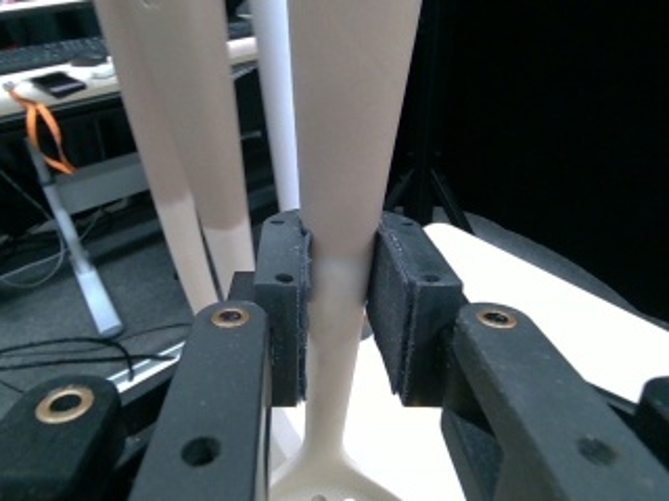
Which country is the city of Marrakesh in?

Marrakesh is in Morocco.

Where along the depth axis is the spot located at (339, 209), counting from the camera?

The depth is 0.092 m.

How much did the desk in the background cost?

Can't tell from the photo.

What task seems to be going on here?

Gripping a pale, leg-like post.

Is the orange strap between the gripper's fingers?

No, the orange strap is hanging from the desk in the background.

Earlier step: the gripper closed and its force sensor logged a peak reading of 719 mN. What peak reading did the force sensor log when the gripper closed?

The force sensor logged a peak reading of 719 mN.

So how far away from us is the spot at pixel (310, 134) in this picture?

Approximately 0.082 m.

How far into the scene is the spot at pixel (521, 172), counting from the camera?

Close to 1.435 m.

